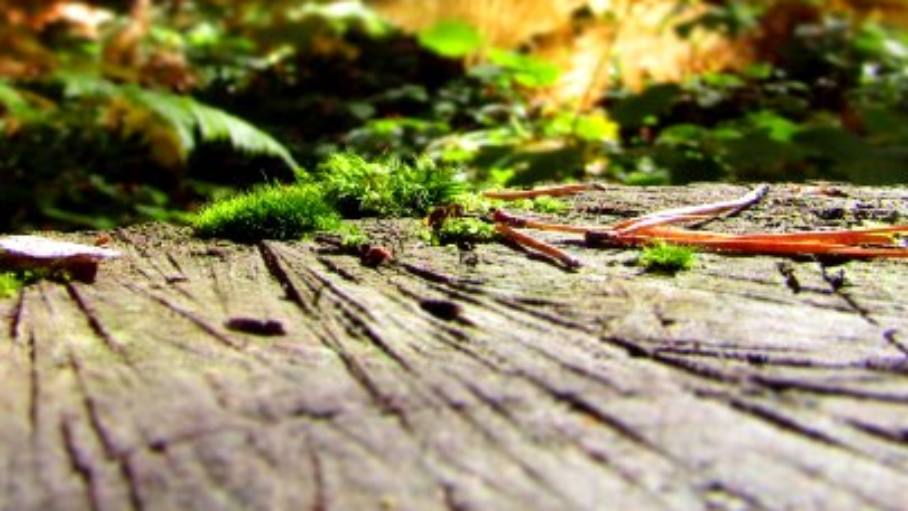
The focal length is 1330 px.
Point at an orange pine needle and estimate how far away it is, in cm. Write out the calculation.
Pixel: (541, 191)
Edges: (480, 196), (604, 187)
Span in pixels = √((604 - 480)² + (196 - 187)²) = 124 px
Actual span ≈ 2.3 cm
Distance from the camera = focal length × actual span / span in pixels = 1330 × 2.3 / 124 = 24.7 cm
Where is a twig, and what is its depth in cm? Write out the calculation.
Pixel: (693, 211)
Edges: (613, 229), (770, 191)
Span in pixels = √((770 - 613)² + (229 - 191)²) = 162 px
Actual span ≈ 2.8 cm
Distance from the camera = focal length × actual span / span in pixels = 1330 × 2.8 / 162 = 23.0 cm
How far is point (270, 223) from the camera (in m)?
0.217
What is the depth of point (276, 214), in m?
0.218
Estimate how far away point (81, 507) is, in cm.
12.8
